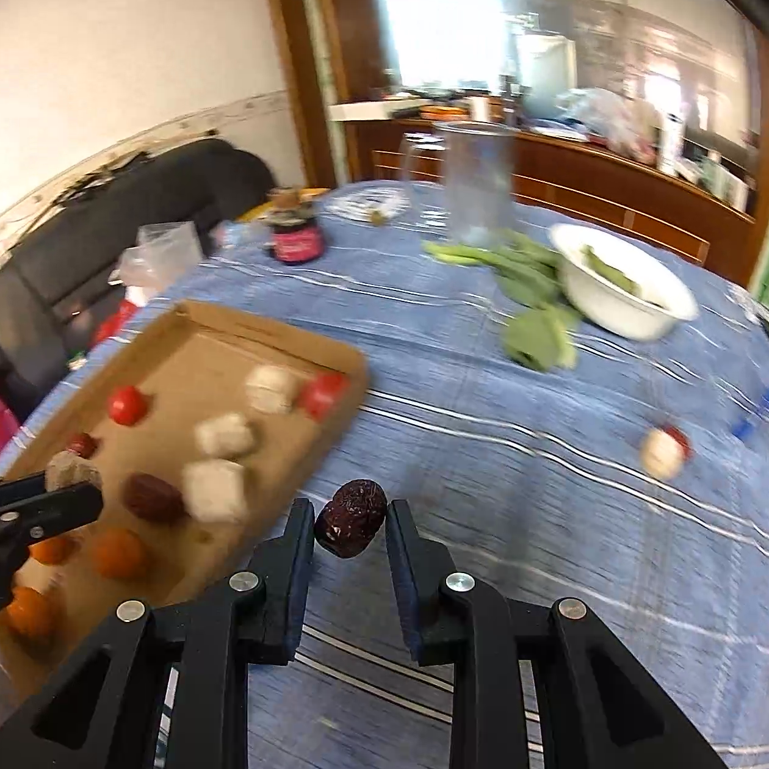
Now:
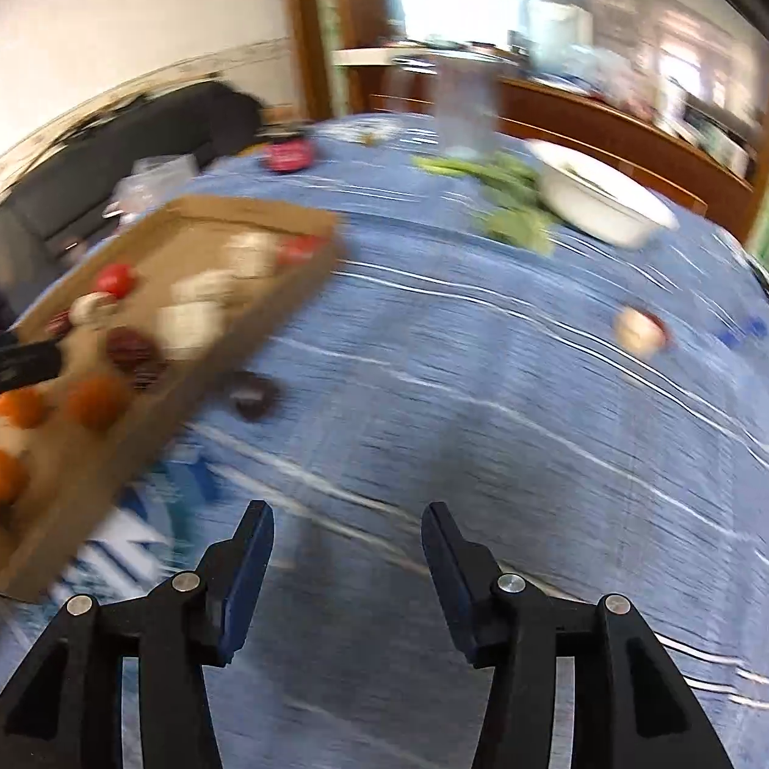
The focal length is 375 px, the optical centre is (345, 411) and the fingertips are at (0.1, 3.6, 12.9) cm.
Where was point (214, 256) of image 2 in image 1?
[229, 380]
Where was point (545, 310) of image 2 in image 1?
[569, 441]
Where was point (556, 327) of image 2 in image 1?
[580, 460]
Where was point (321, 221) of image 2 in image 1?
[340, 354]
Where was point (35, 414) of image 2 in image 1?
[59, 548]
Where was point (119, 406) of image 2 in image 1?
[147, 556]
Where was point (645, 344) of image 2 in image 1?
[666, 465]
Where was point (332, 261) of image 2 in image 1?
[354, 400]
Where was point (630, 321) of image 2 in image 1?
[654, 446]
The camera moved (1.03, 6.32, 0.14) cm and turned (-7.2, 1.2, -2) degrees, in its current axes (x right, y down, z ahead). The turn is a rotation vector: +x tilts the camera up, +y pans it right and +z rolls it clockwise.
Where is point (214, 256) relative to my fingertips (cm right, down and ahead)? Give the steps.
In image 1: (229, 380)
Lens distortion: too large to triangulate
Estimated depth ≈ 27.9 cm
Right of the camera ≈ -10.9 cm
Down from the camera ≈ -12.9 cm
Offset = (right, down, depth) - fingertips = (-10.9, -12.9, 27.9) - (0.1, 3.6, 12.9) = (-11.0, -16.5, 15.0) cm
Between the fingers? no
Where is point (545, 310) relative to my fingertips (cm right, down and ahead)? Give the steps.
In image 1: (569, 441)
Lens distortion: too large to triangulate
Estimated depth ≈ 21.1 cm
Right of the camera ≈ 12.9 cm
Down from the camera ≈ -6.5 cm
Offset = (right, down, depth) - fingertips = (12.9, -6.5, 21.1) - (0.1, 3.6, 12.9) = (12.8, -10.1, 8.2) cm
Between the fingers? no
